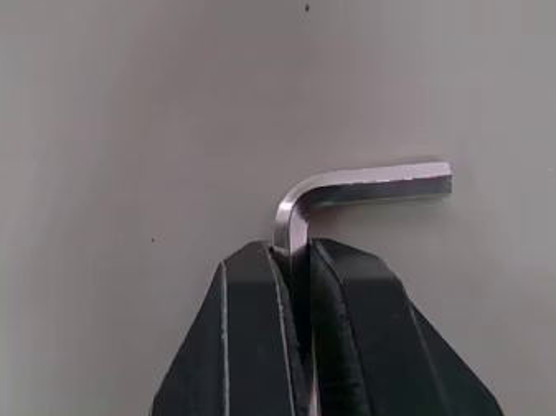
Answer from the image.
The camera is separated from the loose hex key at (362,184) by 4 inches.
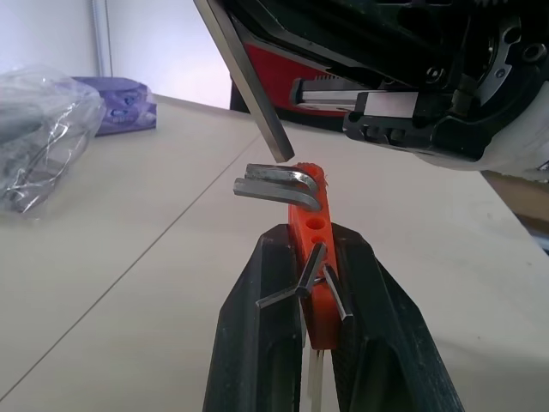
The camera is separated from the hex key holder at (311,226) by 3 inches.
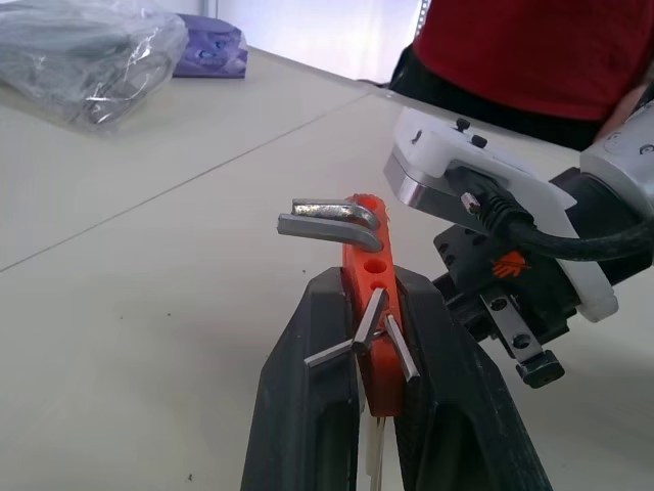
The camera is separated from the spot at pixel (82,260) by 9 inches.
